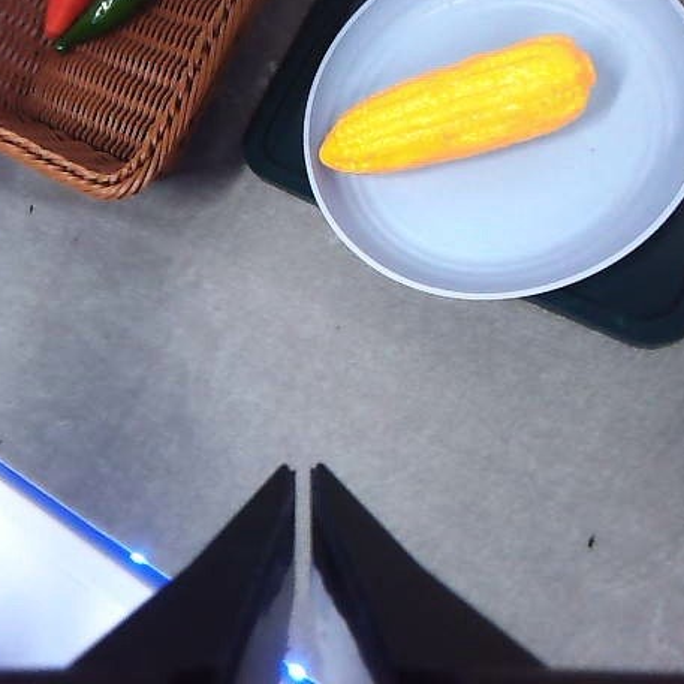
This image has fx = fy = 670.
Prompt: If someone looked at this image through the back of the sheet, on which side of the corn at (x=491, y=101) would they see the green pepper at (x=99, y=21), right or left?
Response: Right

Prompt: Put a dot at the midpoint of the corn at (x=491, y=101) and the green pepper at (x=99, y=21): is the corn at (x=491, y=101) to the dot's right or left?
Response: Right

